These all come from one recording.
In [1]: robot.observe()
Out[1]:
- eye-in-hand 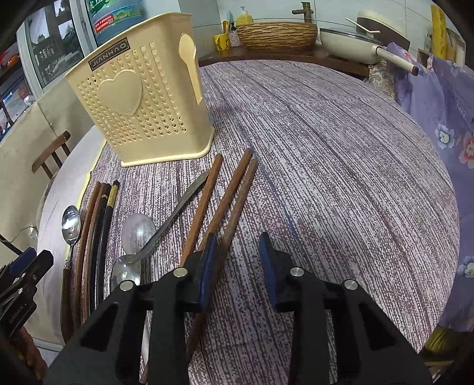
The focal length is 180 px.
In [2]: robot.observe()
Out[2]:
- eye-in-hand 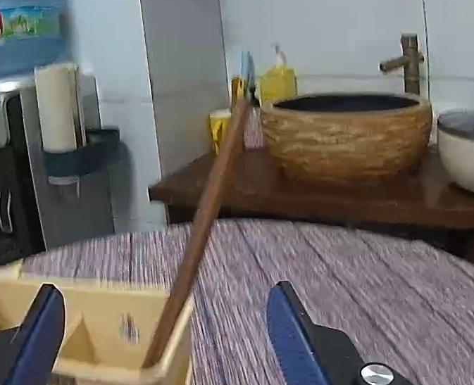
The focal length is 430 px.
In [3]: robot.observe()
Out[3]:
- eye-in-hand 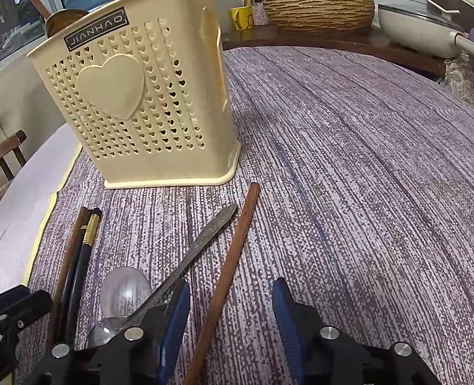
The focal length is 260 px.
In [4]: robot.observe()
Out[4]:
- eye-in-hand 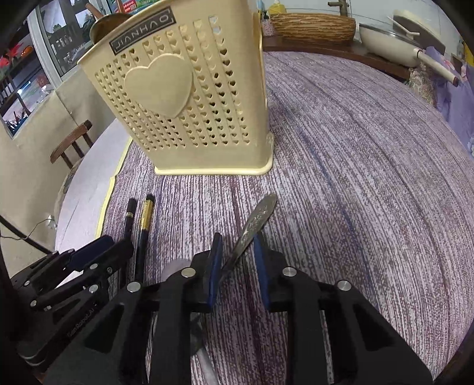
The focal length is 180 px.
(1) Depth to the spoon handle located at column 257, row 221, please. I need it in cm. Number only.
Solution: 14
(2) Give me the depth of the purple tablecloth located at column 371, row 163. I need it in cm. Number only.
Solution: 14
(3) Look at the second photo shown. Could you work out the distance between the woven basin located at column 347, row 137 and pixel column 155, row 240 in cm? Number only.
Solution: 38
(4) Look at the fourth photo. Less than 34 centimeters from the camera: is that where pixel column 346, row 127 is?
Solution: yep
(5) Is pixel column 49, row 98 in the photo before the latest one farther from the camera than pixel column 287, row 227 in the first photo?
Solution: yep
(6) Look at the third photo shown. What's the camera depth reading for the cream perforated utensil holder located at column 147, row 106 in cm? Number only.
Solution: 16
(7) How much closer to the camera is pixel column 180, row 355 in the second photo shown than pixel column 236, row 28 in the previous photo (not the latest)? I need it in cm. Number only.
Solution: 71
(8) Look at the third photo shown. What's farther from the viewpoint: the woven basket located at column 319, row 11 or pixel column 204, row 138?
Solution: woven basket located at column 319, row 11
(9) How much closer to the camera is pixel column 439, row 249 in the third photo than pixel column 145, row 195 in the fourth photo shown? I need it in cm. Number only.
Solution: 5
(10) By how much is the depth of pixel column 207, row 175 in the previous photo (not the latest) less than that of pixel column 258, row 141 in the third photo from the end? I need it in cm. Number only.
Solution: 94
